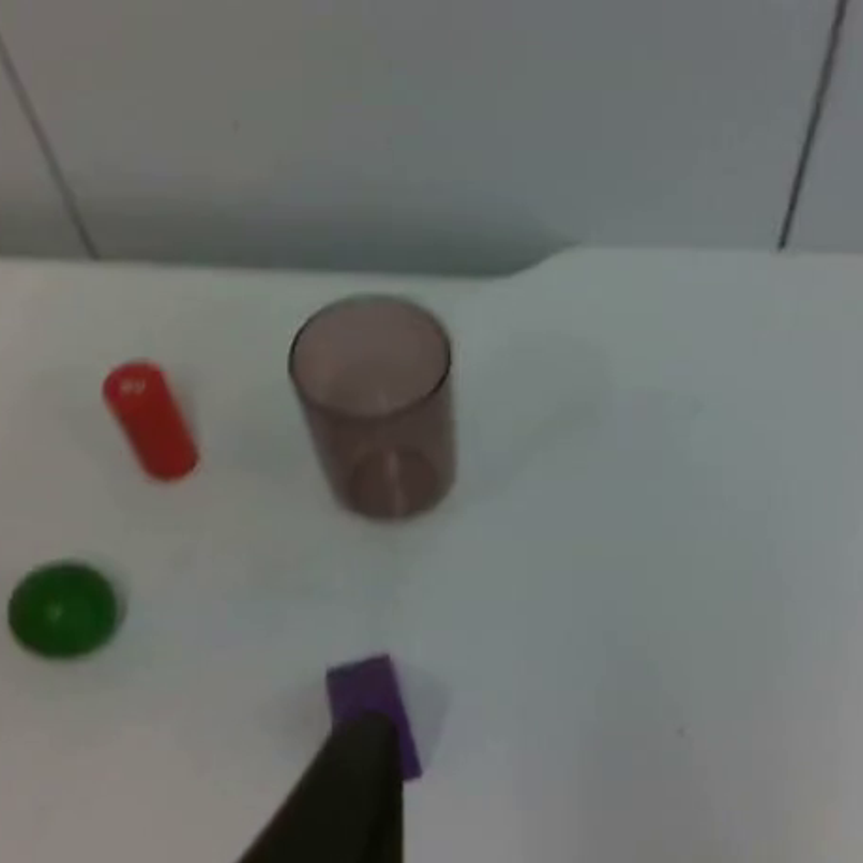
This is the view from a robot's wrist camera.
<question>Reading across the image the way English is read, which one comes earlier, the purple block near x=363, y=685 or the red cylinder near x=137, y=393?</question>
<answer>the red cylinder</answer>
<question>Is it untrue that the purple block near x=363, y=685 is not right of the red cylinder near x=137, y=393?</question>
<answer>yes</answer>
